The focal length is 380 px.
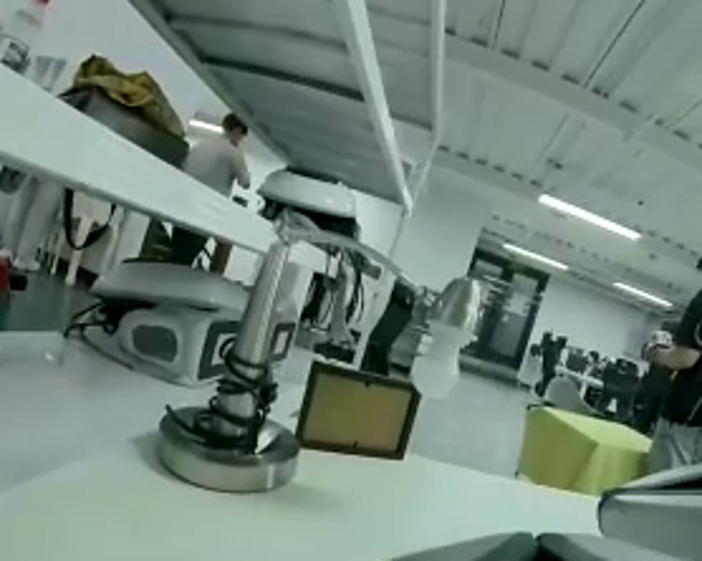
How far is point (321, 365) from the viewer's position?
0.488m

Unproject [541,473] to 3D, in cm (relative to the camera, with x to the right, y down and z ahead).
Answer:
(84.9, 94.0, 152.0)

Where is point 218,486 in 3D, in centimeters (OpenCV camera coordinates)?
(-13.3, 17.9, 34.3)

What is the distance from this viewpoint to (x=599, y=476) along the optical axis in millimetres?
1158

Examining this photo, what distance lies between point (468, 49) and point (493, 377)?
3.240 metres

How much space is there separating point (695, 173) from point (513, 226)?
6.712 ft

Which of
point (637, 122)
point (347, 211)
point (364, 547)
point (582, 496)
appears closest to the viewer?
point (364, 547)

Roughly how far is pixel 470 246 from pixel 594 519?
156.76 inches

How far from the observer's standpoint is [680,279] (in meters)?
3.196

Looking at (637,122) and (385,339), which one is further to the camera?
(385,339)

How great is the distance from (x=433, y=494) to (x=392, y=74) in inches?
62.60

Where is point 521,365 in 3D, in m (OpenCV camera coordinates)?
(1.766, 0.902, 3.731)

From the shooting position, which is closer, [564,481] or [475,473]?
[475,473]

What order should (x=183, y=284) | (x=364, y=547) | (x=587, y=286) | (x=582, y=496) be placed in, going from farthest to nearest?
(x=587, y=286) > (x=183, y=284) > (x=582, y=496) > (x=364, y=547)

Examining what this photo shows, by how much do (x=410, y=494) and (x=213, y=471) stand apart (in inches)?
8.43

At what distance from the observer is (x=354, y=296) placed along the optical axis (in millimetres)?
1275

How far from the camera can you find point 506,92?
2.835 meters

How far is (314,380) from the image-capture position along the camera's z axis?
0.486m

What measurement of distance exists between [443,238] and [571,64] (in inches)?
95.28

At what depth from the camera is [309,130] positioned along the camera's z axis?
1340mm

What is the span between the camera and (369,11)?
123.4cm

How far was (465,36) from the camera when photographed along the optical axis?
2.503 metres

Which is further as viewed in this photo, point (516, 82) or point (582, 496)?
point (516, 82)
